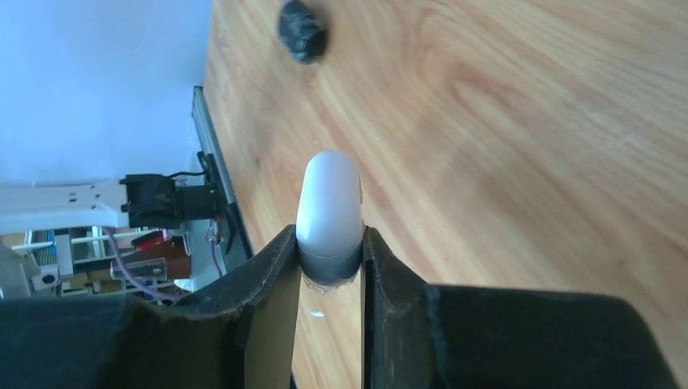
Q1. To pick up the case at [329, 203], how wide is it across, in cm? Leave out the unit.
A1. 2.3

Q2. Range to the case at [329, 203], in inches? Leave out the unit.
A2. 4.9

